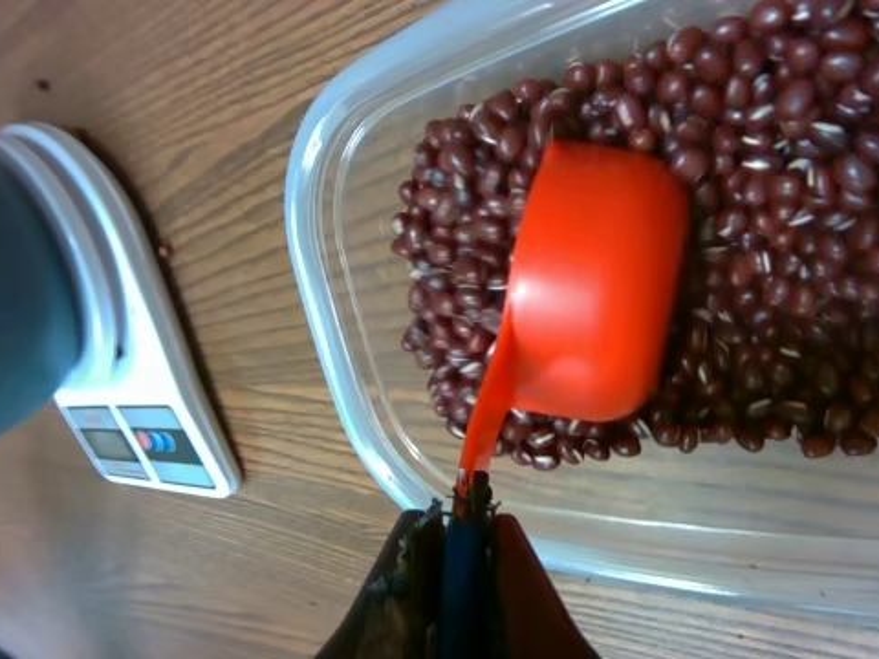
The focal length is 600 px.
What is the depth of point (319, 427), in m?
0.284
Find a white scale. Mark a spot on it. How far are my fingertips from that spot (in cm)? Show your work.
Where the fingertips would meet: at (475, 545), depth ≈ 9.5 cm
White scale: at (134, 401), depth ≈ 33.1 cm
Forward = object depth − fingertip depth = 33.1 − 9.5 = 23.6 cm
Right of the fingertips ≈ -19.1 cm
Down from the fingertips ≈ 0.7 cm
Total distance = √(forward² + right² + down²) = √(23.6² + (-19.1)² + 0.7²) = 30.4 cm
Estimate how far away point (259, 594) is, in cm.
37.3
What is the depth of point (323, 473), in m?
0.295
